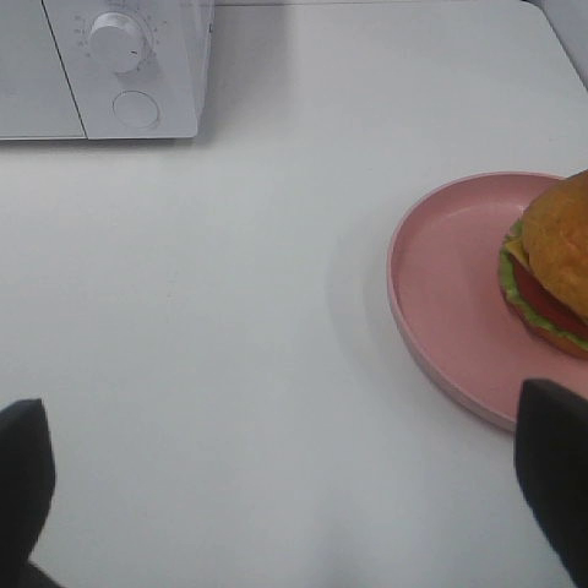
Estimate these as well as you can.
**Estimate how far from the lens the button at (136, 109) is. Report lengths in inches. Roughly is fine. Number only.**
19

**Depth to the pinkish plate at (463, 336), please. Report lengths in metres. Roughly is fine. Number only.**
0.40

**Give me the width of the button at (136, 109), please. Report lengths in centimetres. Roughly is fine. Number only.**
3

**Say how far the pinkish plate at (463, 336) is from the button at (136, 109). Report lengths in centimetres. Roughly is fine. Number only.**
30

